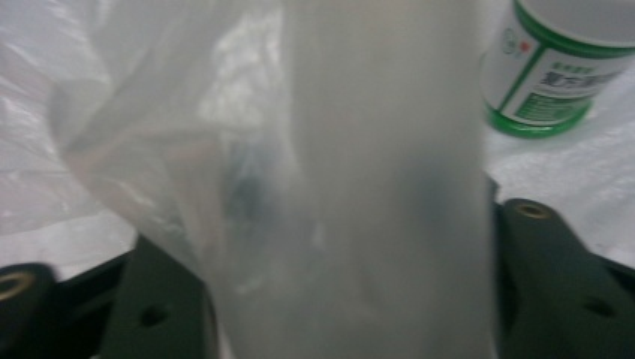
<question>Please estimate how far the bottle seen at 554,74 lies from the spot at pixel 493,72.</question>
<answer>2 cm</answer>
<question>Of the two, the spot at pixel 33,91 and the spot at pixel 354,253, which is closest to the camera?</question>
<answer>the spot at pixel 354,253</answer>
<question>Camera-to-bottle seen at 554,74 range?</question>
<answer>8 cm</answer>
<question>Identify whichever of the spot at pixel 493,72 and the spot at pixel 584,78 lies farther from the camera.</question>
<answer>the spot at pixel 493,72</answer>
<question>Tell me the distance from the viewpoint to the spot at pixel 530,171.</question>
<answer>10 cm</answer>
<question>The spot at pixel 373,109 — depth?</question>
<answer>10 cm</answer>
